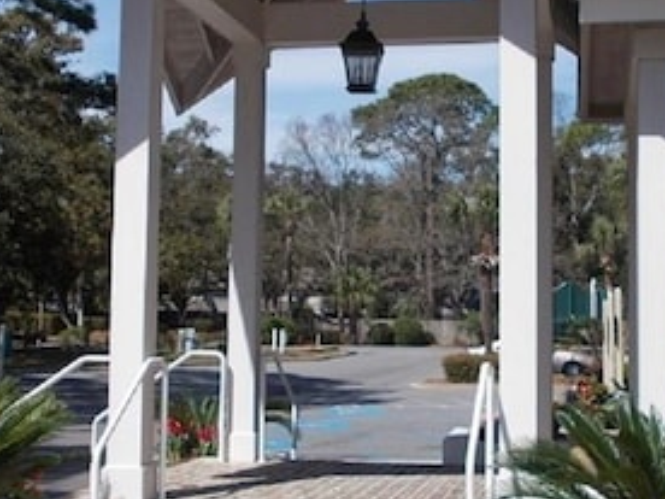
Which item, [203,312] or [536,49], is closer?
[536,49]

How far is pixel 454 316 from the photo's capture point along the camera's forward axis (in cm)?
6793

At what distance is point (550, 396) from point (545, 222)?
116 centimetres

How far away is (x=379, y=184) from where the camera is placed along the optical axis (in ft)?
216

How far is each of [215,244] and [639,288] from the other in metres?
48.2

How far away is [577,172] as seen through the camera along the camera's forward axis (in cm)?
5139

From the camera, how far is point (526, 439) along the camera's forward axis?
7097 millimetres

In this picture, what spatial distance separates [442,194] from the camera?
209 feet

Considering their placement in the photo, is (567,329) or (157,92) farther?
(567,329)

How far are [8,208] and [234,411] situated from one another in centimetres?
2754

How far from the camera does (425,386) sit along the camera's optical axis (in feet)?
101

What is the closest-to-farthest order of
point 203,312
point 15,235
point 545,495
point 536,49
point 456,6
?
1. point 545,495
2. point 536,49
3. point 456,6
4. point 15,235
5. point 203,312

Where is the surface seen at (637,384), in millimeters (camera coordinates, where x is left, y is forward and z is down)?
(-2008, 7618, 890)

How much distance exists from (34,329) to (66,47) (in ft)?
65.2

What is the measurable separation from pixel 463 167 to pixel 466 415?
4239 centimetres

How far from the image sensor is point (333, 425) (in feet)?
64.9

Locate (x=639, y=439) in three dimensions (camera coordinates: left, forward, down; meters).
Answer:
(-1.45, 5.45, 0.90)

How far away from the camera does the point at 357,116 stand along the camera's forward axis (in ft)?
214

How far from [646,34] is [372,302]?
56.1m

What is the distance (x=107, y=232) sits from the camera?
138 feet

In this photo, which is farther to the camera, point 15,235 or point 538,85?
point 15,235

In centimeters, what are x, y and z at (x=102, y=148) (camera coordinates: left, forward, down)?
(844, 4401, -375)

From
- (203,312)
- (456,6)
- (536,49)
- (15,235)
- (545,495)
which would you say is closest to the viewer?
(545,495)
